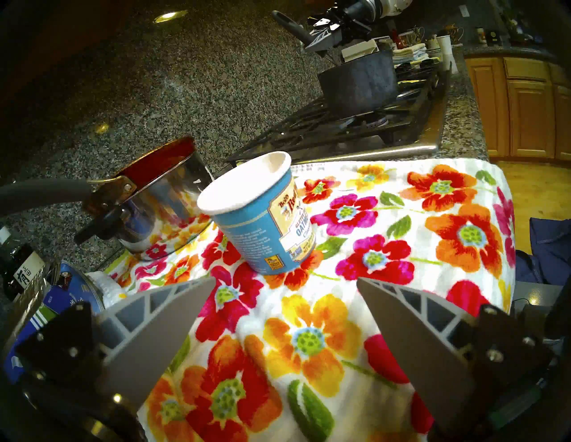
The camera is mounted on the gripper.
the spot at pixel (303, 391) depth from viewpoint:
4.1 inches.
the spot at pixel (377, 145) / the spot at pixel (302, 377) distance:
12.2 inches.
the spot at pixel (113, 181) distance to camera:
9.1 inches.
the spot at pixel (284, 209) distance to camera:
6.4 inches.
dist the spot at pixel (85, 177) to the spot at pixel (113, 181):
11.8 inches.
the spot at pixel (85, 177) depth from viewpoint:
16.0 inches.
